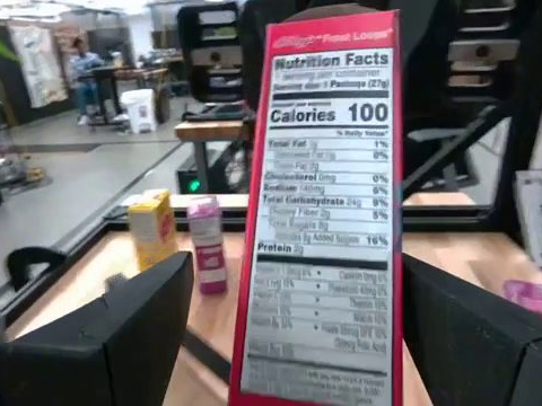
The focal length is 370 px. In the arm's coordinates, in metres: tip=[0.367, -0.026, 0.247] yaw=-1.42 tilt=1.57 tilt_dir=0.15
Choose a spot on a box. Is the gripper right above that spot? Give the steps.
Box: pixel (324, 214)
Spot straight below the gripper: (294, 269)
Offset right in the image ≈ 0.008 m
Offset up in the image ≈ -0.005 m, after correcting for the viewing angle (in raw pixels, the point is above the landing spot)
Image right, in the arm's axes = (cos(yaw), sin(yaw)) = (cos(-1.42), sin(-1.42)) = (0.150, -0.989)
Image up, in the arm's axes = (-sin(yaw), cos(yaw)) = (0.989, 0.150)
Move = offset right × image right + offset up × image up = 0.008 × (0.150, -0.989) + (-0.005) × (0.989, 0.150) = (-0.004, -0.009) m
New position = tip + move = (0.367, -0.026) + (-0.004, -0.009) = (0.363, -0.035) m
Distance to move = √((-0.004)² + (-0.009)²) = 0.010 m
Lined up (within 0.02 m)? 0.010 < 0.02, so yes
